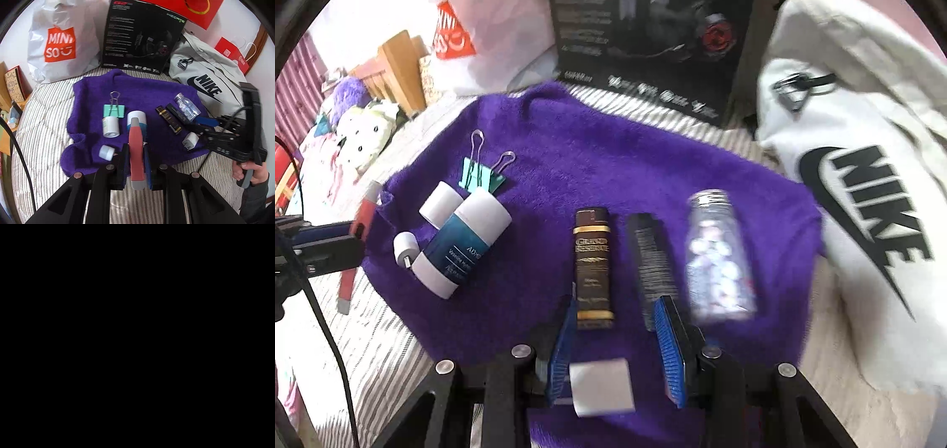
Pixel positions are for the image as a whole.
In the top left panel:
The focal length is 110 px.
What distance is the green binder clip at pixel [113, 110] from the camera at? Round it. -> 8 inches
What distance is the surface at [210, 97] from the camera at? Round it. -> 11 inches
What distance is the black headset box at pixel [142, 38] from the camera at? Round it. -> 9 inches
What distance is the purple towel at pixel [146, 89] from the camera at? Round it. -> 11 inches
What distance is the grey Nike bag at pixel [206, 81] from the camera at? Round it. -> 11 inches
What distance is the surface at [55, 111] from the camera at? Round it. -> 8 inches
